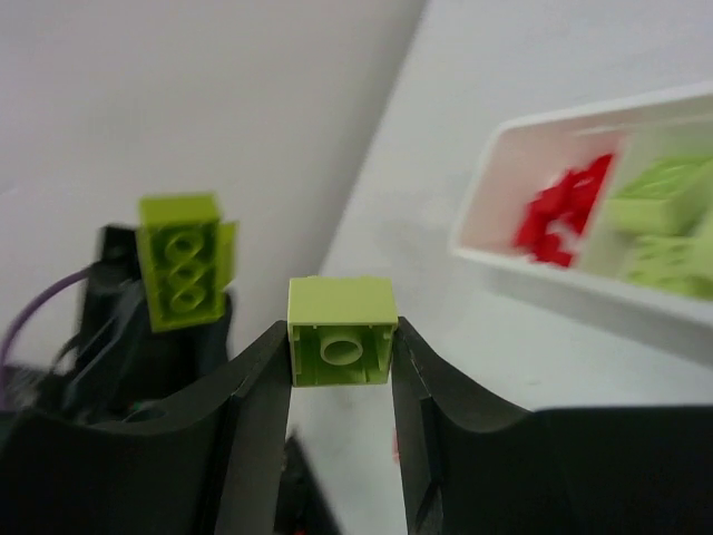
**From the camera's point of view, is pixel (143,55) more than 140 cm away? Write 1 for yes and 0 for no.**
0

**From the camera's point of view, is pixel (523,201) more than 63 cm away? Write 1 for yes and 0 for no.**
0

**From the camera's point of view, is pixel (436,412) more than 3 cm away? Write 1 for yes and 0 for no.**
1

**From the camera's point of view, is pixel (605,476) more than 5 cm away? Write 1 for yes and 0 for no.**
0

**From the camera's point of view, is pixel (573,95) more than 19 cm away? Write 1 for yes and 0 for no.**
1

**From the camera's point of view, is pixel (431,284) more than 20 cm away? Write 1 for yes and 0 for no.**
1

